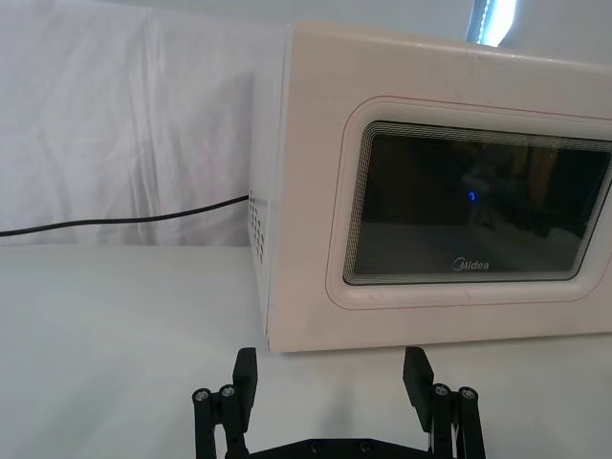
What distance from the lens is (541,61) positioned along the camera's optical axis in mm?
254

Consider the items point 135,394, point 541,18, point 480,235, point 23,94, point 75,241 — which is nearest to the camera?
point 135,394

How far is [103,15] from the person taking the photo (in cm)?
47.3

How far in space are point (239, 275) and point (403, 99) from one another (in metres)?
0.29

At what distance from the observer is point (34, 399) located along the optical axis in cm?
26.3

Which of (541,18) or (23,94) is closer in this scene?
(23,94)

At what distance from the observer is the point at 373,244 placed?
0.29 m

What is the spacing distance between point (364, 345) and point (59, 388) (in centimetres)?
23.1

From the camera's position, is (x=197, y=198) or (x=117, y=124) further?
(x=197, y=198)

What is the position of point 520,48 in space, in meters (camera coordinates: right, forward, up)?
(0.453, 0.804, 0.389)

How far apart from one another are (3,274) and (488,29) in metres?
0.93

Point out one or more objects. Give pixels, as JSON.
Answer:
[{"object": "black power cord", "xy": [125, 220]}]

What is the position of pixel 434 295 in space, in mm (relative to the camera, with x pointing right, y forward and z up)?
(103, 312, -54)

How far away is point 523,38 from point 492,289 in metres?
0.72

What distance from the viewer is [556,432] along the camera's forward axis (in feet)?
0.88

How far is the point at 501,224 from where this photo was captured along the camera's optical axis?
0.31 m

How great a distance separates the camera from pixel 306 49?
0.22 metres

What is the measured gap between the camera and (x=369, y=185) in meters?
0.27
